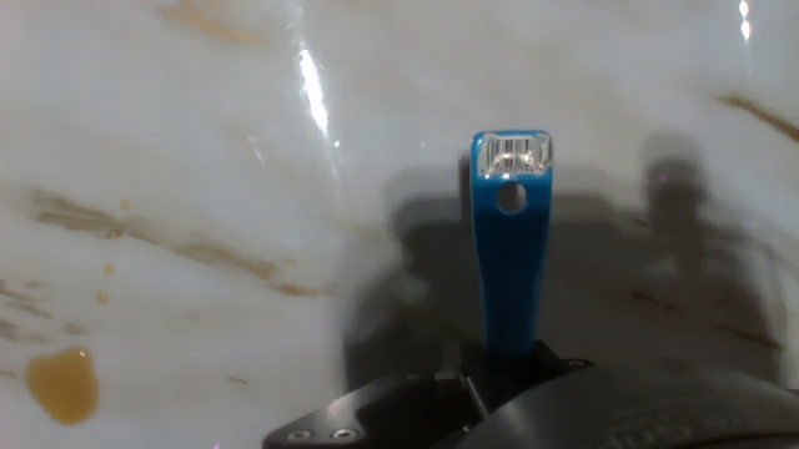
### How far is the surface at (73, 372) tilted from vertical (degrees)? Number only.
89

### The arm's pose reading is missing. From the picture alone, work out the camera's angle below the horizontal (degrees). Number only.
82

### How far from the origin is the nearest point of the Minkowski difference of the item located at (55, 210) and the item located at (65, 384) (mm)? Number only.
48

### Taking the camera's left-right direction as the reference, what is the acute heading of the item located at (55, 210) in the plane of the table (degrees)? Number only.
18

